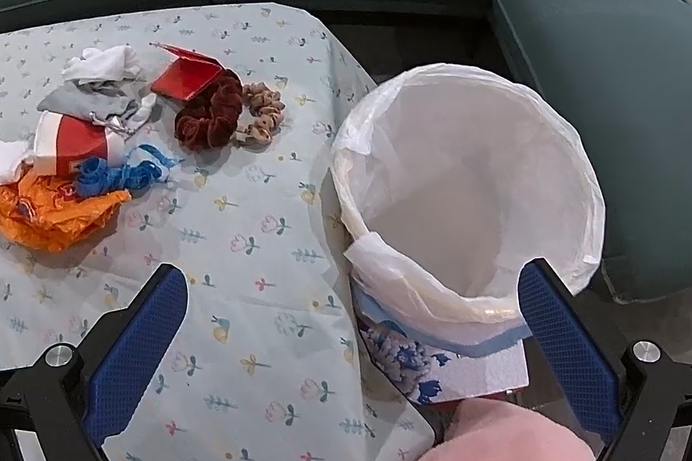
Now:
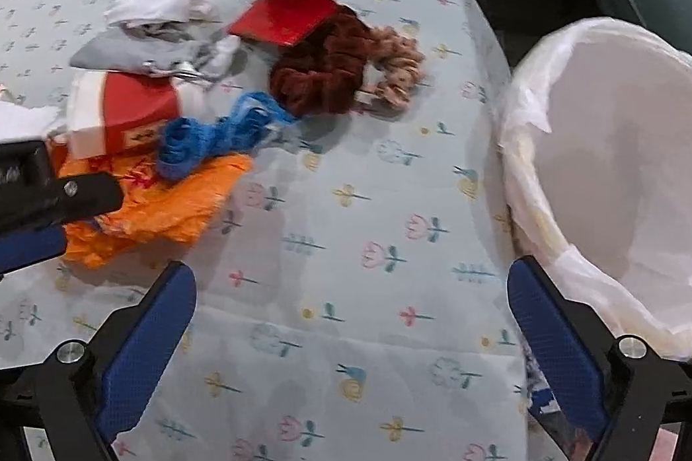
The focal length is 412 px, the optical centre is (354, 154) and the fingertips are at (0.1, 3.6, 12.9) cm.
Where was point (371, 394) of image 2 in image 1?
[234, 337]
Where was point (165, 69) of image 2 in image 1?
[102, 120]
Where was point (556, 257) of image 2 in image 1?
[357, 239]
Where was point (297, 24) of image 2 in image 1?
[194, 85]
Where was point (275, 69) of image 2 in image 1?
[178, 116]
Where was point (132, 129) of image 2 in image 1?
[75, 161]
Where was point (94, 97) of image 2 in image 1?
[53, 133]
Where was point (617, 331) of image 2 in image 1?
[413, 296]
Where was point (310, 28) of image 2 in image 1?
[202, 87]
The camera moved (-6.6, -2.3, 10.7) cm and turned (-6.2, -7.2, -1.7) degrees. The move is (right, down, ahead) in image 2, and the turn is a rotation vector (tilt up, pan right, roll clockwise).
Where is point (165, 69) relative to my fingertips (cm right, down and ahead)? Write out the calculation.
In image 1: (102, 120)
Lens distortion: too large to triangulate
Depth ≈ 24.7 cm
Right of the camera ≈ -12.5 cm
Down from the camera ≈ -5.6 cm
Offset = (right, down, depth) - fingertips = (-12.5, -5.6, 24.7) - (0.1, 3.6, 12.9) = (-12.6, -9.2, 11.8) cm
Between the fingers? no
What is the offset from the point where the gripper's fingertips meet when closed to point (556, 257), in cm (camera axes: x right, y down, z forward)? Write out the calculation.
In image 1: (357, 239)
Lens distortion: too large to triangulate
Depth ≈ 18.9 cm
Right of the camera ≈ 10.4 cm
Down from the camera ≈ 5.3 cm
Offset = (right, down, depth) - fingertips = (10.4, 5.3, 18.9) - (0.1, 3.6, 12.9) = (10.3, 1.7, 6.0) cm
Between the fingers? no
